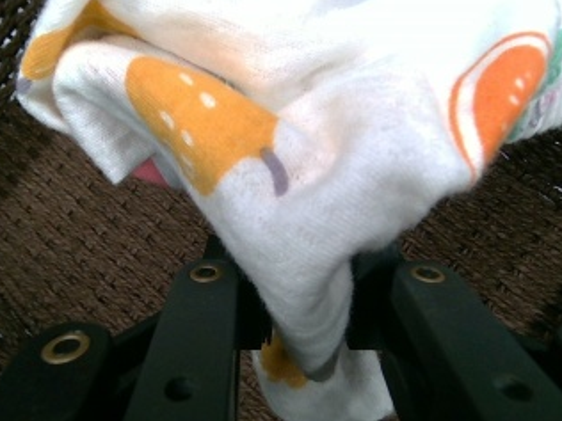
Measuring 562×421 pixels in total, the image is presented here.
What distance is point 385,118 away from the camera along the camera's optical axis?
63 mm

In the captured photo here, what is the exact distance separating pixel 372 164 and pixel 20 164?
267mm

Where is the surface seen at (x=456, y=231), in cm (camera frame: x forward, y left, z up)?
(21.8, -9.7, -1.2)

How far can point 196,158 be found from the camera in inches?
2.53

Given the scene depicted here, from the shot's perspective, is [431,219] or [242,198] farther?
[431,219]

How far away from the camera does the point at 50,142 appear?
248 mm

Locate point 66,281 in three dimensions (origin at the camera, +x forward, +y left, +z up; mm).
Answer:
(236, 134, -45)

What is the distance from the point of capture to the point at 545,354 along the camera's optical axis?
0.213ft

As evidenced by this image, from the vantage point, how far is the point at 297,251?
62 mm

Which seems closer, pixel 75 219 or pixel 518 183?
pixel 518 183

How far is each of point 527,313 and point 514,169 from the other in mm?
78

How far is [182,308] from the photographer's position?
0.066 meters

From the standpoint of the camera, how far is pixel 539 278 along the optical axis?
0.690ft

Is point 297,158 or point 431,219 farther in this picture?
point 431,219

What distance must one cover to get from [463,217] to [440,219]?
0.012m

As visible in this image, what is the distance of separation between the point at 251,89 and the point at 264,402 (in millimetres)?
189

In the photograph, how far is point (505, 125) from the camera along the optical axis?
0.068 meters

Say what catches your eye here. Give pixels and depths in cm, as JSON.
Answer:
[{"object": "cloth", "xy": [317, 155], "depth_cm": 6.5}]
